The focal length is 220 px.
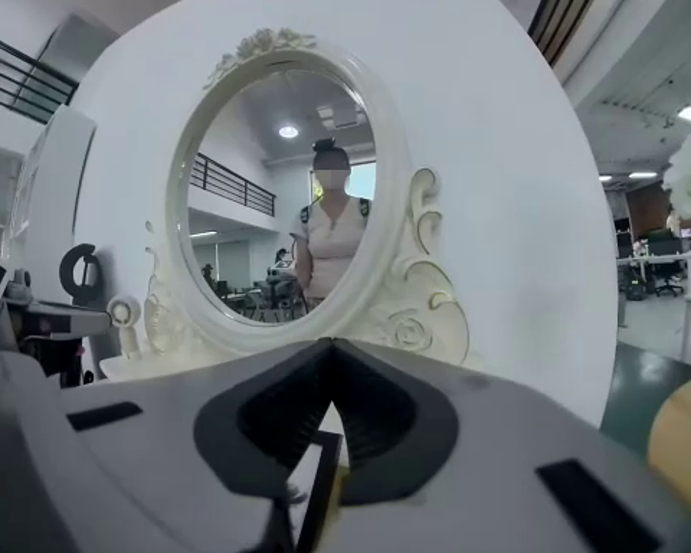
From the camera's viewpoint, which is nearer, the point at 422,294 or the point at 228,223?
the point at 422,294

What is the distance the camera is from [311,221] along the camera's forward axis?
0.369 meters

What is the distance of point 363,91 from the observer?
0.921 ft

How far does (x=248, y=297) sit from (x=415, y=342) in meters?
0.301

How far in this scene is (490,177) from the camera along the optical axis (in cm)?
29.1

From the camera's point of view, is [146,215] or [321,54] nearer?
[321,54]

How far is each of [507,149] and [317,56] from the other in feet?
1.312

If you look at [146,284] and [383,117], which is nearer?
[383,117]

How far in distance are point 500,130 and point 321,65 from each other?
36.5cm

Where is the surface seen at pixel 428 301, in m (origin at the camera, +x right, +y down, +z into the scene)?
(0.114, 0.036, 0.295)

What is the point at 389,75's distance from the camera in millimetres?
298

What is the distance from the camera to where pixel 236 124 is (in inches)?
15.20

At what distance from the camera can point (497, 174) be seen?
0.288m

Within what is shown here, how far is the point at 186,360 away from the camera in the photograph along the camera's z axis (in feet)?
1.302

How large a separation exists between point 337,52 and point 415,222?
36.3 centimetres

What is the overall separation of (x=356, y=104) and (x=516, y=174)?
311 millimetres

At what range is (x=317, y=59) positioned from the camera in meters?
0.300

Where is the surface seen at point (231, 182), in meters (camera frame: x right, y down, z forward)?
(-0.245, -0.195, 0.397)

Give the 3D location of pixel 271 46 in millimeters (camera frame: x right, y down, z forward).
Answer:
(-161, -501, 302)

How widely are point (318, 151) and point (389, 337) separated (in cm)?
33.8

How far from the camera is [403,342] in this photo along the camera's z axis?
0.288 meters
